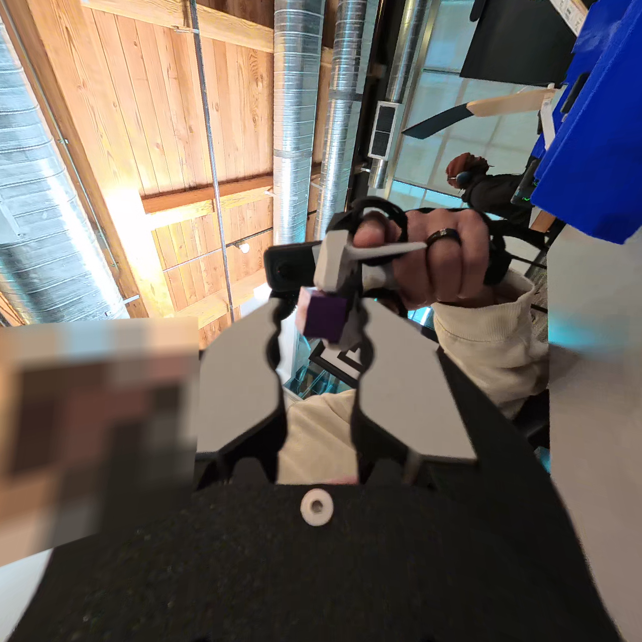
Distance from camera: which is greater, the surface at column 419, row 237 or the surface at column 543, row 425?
The surface at column 543, row 425.
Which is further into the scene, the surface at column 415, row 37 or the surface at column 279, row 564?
The surface at column 415, row 37.
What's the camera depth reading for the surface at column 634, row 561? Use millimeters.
~120 millimeters.
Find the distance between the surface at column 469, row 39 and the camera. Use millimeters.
~3638 millimeters.
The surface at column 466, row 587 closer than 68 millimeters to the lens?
Yes.
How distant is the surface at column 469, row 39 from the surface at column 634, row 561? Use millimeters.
~5579 millimeters.
